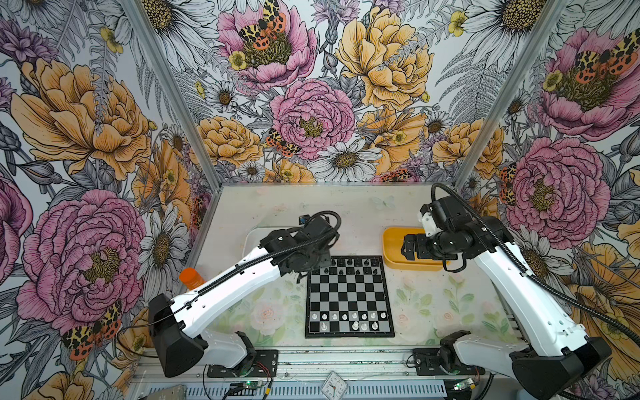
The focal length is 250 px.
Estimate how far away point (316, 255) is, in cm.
61.2
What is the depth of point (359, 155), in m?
1.168
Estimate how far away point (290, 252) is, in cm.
48.3
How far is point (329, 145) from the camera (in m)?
1.120
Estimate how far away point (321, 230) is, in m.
0.544
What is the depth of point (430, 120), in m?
1.037
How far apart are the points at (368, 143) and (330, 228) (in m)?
0.668
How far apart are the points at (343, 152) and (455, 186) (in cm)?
60.9
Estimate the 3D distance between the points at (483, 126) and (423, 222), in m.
0.652
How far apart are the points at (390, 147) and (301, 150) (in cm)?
40.0
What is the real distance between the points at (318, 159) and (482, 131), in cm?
70.6
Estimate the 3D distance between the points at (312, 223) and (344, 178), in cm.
74.7
